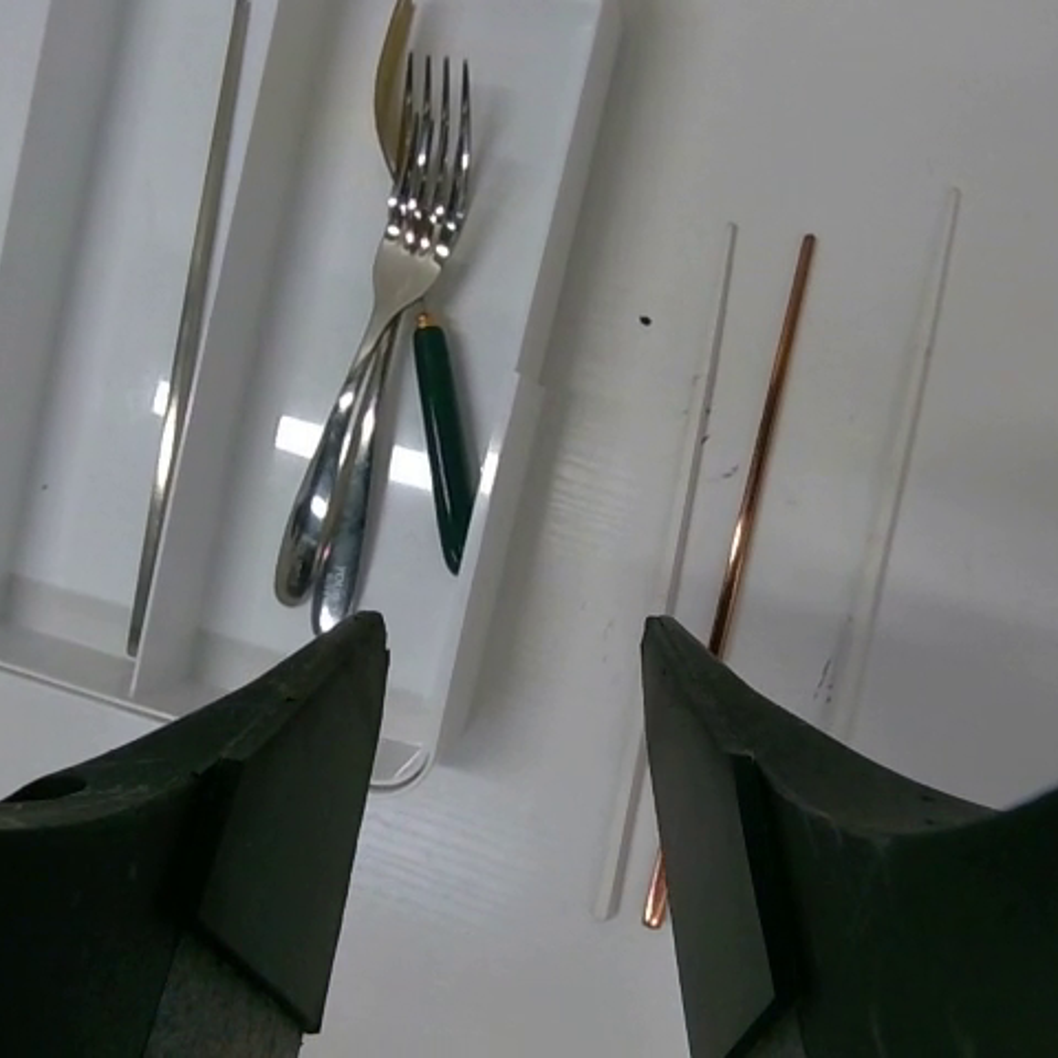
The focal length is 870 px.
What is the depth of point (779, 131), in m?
0.272
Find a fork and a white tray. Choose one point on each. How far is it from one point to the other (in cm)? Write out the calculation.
Fork: at (320, 552), depth ≈ 29.6 cm
White tray: at (87, 98), depth ≈ 30.3 cm
Gap across the image ≈ 18.2 cm
Depth gap = 30.3 - 29.6 = 0.7 cm
Total distance = √(gap across the image² + depth gap²) = √(18.2² + 0.7²) = 18.2 cm
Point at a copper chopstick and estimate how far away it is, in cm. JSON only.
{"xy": [757, 479], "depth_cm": 27.7}
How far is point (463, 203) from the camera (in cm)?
28.4
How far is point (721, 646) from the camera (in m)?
0.280
